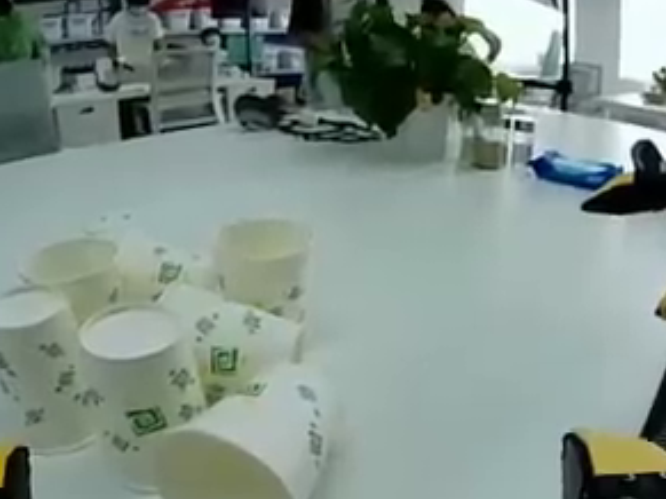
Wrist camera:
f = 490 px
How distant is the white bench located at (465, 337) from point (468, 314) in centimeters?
3.5 cm
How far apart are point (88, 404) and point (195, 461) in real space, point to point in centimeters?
10.5 cm
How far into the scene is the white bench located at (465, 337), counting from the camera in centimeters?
35.8 cm
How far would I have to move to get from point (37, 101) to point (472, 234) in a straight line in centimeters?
146.9 cm
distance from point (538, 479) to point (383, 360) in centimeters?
14.0 cm
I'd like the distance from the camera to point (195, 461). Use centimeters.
17.7 cm
